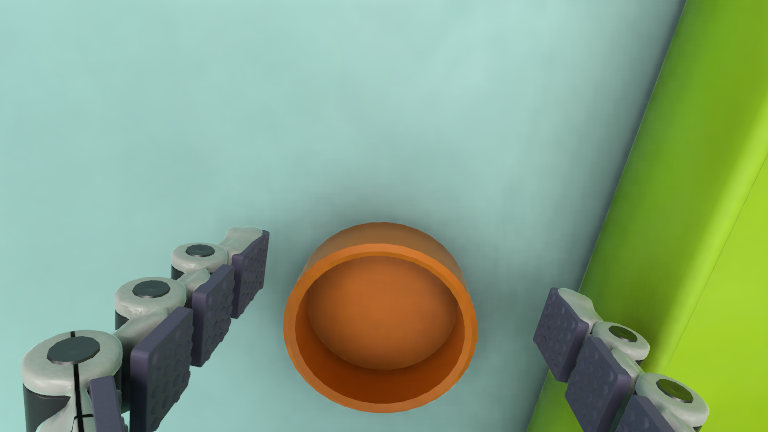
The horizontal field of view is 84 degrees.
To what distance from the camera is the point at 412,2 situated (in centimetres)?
16.2

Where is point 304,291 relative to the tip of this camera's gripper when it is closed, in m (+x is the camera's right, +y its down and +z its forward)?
(-0.039, 0.003, 0.024)

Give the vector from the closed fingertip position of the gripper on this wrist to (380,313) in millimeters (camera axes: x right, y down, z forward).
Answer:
(-9, 18, 52)

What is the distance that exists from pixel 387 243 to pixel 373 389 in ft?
0.247

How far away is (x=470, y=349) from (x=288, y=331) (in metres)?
0.075

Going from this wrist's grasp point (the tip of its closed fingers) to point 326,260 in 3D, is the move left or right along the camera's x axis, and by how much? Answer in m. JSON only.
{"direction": "left", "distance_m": 0.029}

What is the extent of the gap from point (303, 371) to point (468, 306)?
0.075 metres

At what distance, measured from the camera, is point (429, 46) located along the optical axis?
16.6cm

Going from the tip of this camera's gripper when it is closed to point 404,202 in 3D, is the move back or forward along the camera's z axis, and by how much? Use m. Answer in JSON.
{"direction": "forward", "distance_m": 0.039}

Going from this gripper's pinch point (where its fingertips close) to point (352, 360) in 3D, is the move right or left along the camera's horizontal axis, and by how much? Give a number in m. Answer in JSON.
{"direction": "left", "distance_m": 0.022}

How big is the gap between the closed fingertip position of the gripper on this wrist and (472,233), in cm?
5.6

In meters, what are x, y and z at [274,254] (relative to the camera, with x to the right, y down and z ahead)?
(-0.050, 0.018, 0.196)

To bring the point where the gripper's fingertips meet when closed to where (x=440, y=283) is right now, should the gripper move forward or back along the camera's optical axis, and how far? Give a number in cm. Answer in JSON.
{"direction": "forward", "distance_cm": 4.6}

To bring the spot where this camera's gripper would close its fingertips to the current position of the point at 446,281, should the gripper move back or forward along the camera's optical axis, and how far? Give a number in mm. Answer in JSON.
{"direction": "forward", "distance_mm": 20}

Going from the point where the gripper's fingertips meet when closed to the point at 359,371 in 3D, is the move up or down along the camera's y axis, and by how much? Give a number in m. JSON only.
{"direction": "down", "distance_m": 0.047}

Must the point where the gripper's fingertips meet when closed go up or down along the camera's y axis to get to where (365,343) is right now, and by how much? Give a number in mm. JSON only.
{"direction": "down", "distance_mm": 33}

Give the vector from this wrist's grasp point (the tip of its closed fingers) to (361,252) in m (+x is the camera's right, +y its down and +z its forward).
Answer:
(-0.016, -0.014, 0.017)

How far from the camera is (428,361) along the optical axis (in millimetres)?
202

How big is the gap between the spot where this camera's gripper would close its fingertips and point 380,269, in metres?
0.046

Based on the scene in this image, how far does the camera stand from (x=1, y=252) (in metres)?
0.201
